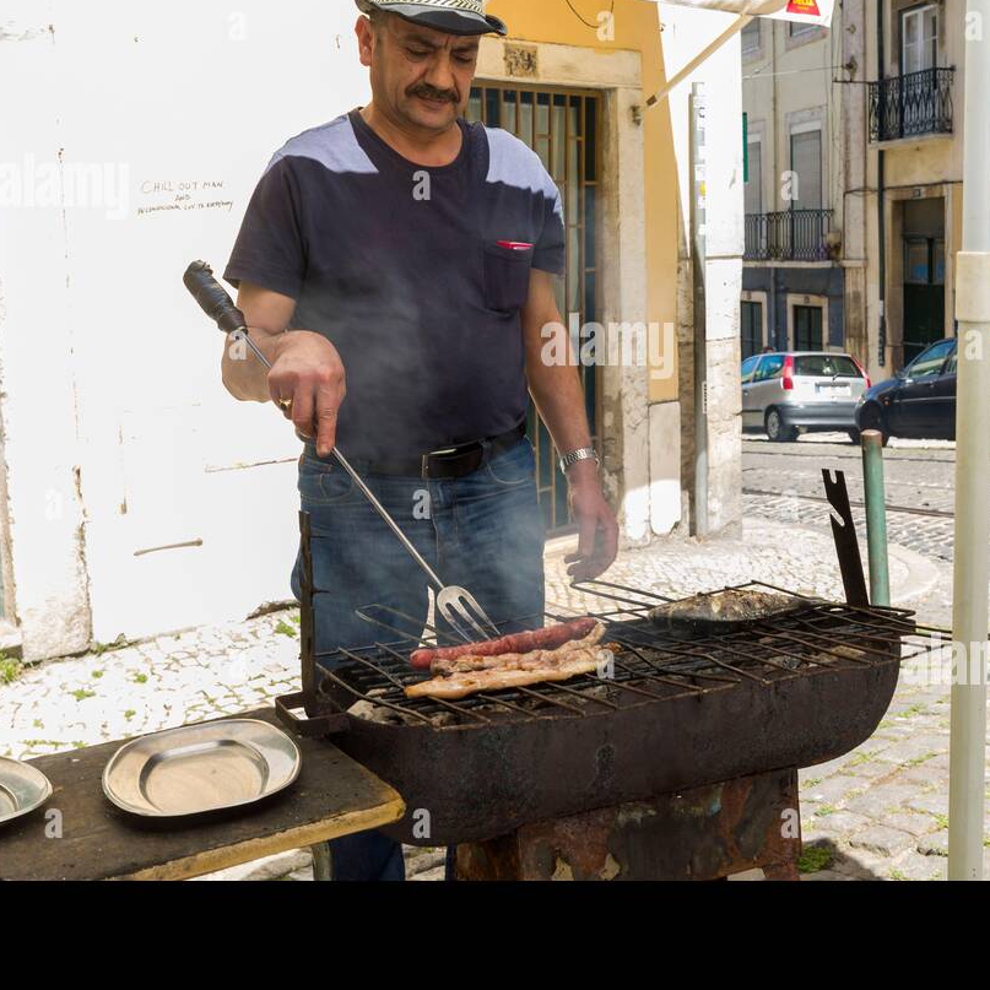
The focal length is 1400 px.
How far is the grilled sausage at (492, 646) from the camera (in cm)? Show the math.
Opposite edges: (409, 662), (597, 625)
Real span ≈ 37.5 cm
Apparent span = √((597 − 409)² + (662 − 625)²) = 192 px
Depth = focal length × real span / apparent span = 1400 × 37.5 / 192 = 273.4 cm
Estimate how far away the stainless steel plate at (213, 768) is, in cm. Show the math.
Opposite edges: (101, 785), (301, 753)
Real span ≈ 33.8 cm
Apparent span = √((301 − 101)² + (785 − 753)²) = 203 px
Depth = focal length × real span / apparent span = 1400 × 33.8 / 203 = 233.1 cm
